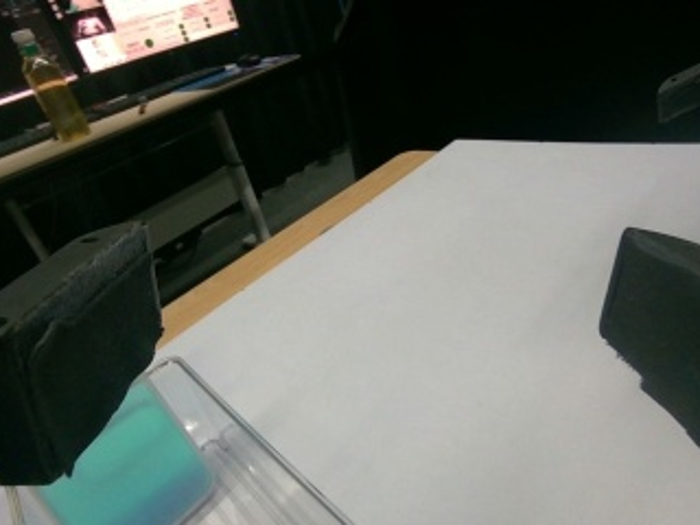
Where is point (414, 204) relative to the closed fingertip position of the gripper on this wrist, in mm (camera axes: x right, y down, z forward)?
(66, -69, 440)

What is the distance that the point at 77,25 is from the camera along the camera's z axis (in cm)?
140.7

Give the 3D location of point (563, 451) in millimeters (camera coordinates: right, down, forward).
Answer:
(113, 100, 251)

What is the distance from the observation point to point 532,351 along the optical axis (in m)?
0.316

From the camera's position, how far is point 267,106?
7.946ft

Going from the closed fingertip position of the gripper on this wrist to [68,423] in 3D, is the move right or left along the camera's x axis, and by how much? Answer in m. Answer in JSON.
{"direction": "left", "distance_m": 0.050}

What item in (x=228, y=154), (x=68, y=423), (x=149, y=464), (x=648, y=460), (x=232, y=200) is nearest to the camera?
(x=68, y=423)

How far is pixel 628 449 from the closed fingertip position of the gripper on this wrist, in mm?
210

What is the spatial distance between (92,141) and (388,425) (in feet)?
3.371

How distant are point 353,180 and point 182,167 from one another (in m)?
0.845

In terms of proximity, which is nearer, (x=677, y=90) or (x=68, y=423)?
(x=68, y=423)

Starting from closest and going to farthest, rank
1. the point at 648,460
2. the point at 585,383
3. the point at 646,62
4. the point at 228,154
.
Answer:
the point at 648,460 → the point at 585,383 → the point at 646,62 → the point at 228,154

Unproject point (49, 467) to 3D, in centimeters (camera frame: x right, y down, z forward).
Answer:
(-4.1, 2.8, 6.4)

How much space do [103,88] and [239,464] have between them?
1850 millimetres

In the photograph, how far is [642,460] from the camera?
237mm

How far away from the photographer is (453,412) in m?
0.290

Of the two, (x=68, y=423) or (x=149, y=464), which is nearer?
(x=68, y=423)

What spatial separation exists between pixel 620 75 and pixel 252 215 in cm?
140.3

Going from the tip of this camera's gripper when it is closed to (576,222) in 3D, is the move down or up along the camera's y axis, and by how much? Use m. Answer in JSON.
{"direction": "up", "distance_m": 0.039}

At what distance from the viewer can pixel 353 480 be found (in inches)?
10.50

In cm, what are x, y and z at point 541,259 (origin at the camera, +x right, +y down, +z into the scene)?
(16.2, -0.3, 40.2)

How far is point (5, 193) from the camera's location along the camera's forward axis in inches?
35.52

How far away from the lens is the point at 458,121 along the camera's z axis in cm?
126.6

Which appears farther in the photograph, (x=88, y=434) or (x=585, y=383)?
(x=585, y=383)

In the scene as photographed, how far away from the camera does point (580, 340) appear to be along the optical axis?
0.314 metres

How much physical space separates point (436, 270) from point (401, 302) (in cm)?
5.1

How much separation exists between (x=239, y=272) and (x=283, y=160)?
2.093m
